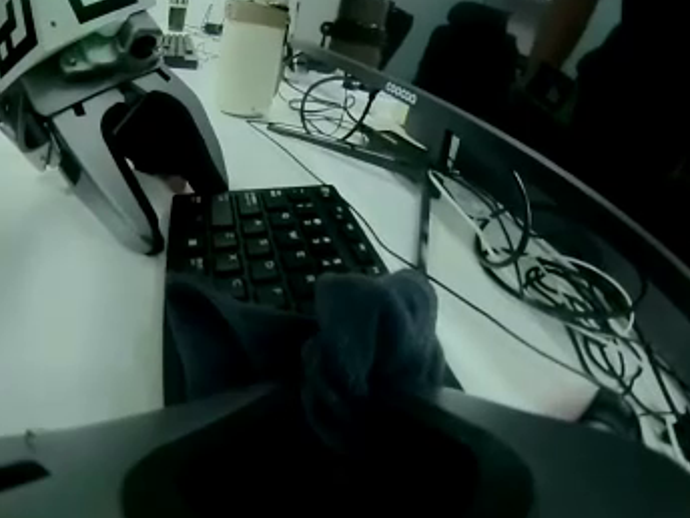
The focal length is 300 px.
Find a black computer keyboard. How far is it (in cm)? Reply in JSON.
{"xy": [263, 243], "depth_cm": 17.9}
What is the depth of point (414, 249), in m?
0.251
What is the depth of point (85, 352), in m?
0.116
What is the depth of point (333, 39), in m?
0.345
